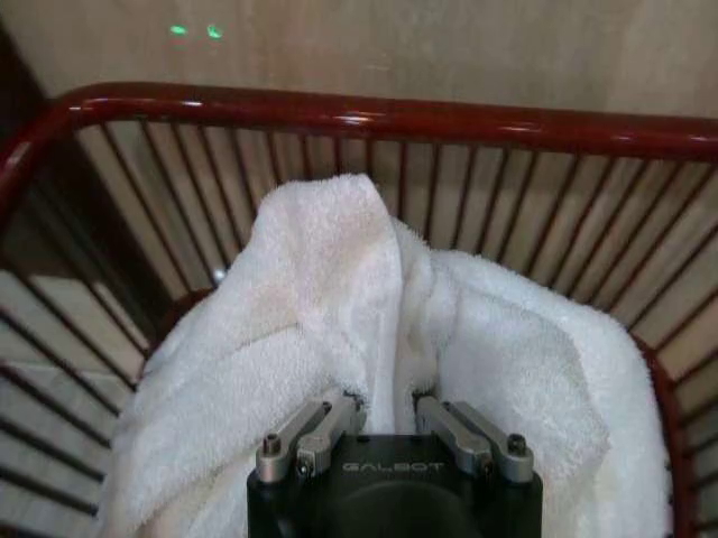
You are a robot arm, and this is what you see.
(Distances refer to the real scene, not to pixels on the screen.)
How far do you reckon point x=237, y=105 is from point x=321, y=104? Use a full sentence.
The segment joining point x=237, y=105 and point x=321, y=104 has a length of 1.9 inches.
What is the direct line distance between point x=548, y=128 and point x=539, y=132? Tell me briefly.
The straight-line distance between point x=548, y=128 and point x=539, y=132 is 0.2 inches.
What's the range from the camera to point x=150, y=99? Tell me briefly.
By my estimate, point x=150, y=99 is 8.4 inches from the camera.
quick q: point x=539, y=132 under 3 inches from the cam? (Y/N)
N
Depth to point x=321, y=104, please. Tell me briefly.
Point x=321, y=104 sits 8.0 inches from the camera.
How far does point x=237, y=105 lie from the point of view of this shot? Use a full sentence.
In this image, the depth of point x=237, y=105 is roughly 8.1 inches.
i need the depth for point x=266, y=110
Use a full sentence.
The estimated depth of point x=266, y=110 from the camera is 8.1 inches.
